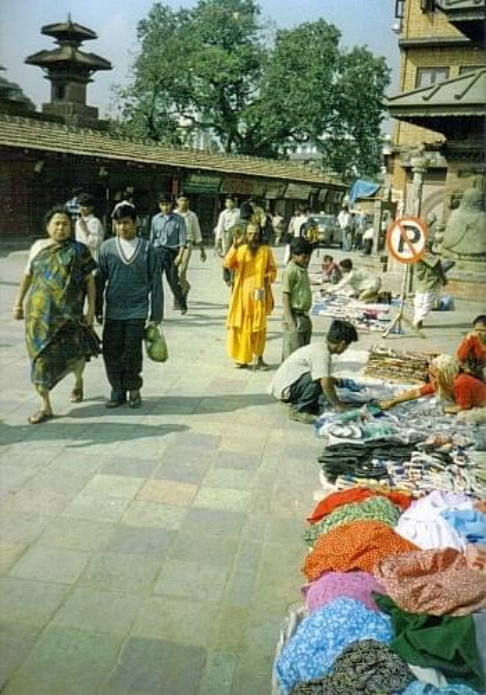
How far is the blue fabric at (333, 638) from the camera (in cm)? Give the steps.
Edges: (275, 674), (389, 617)
Actual size ≈ 39.7 cm
Apparent size = √((389 − 275)² + (674 − 617)²) = 127 px
Focal length ≈ 710 px
Distance from the camera = focal length × actual size ÷ apparent size = 710 × 39.7 ÷ 127 = 221.9 cm
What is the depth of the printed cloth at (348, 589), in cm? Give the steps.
Edges: (304, 593), (382, 590)
Actual size ≈ 27.7 cm
Apparent size = √((382 − 304)² + (593 − 590)²) = 78 px
Distance from the camera = focal length × actual size ÷ apparent size = 710 × 27.7 ÷ 78 = 252.1 cm
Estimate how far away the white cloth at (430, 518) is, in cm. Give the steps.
Edges: (396, 530), (472, 503)
Actual size ≈ 34.0 cm
Apparent size = √((472 − 396)² + (530 − 503)²) = 81 px
Distance from the camera = focal length × actual size ÷ apparent size = 710 × 34.0 ÷ 81 = 298.0 cm
